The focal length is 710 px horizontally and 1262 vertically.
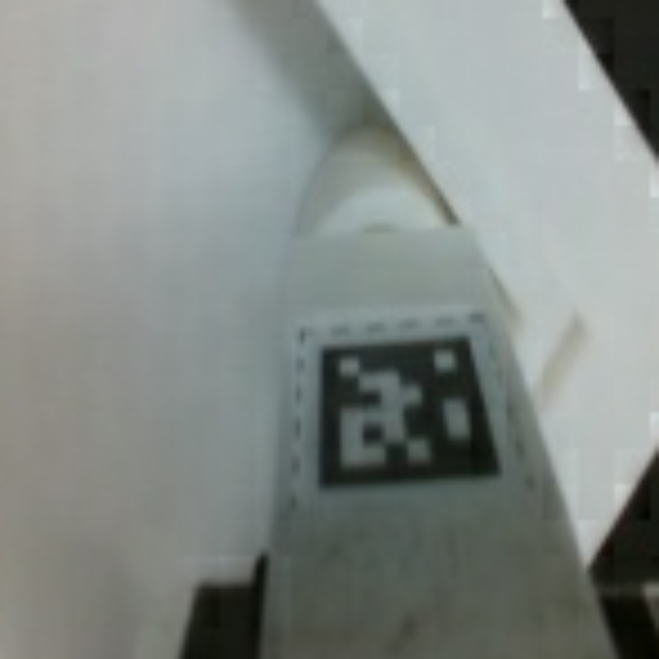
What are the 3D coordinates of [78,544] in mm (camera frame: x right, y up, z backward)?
(-57, -27, -167)

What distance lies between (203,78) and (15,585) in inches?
3.21

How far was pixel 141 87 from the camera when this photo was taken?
144 millimetres

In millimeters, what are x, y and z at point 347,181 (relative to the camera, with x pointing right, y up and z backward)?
(3, 16, -133)

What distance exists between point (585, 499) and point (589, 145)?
1.53 inches

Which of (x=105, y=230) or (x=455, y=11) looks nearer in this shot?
(x=455, y=11)

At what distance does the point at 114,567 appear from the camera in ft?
0.551

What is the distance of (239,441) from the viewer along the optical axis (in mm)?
160

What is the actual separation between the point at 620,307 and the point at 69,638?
0.426 ft

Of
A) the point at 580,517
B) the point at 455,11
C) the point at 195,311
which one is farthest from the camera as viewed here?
the point at 195,311

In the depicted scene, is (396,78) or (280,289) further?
(280,289)

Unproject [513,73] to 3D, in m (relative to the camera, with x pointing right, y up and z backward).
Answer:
(0.031, 0.024, -0.116)

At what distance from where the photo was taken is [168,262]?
152 mm

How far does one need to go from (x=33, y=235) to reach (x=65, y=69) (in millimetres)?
22

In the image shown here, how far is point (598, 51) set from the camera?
14.3cm

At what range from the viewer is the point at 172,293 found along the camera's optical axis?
0.503 ft

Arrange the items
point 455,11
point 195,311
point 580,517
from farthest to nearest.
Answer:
point 195,311 → point 580,517 → point 455,11

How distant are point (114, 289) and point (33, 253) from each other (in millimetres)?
17

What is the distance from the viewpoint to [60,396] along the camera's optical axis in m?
0.159

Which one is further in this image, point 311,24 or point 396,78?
point 311,24

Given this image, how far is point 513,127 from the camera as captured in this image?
0.387ft

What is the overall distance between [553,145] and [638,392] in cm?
3.2

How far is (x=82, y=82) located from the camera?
0.472 feet
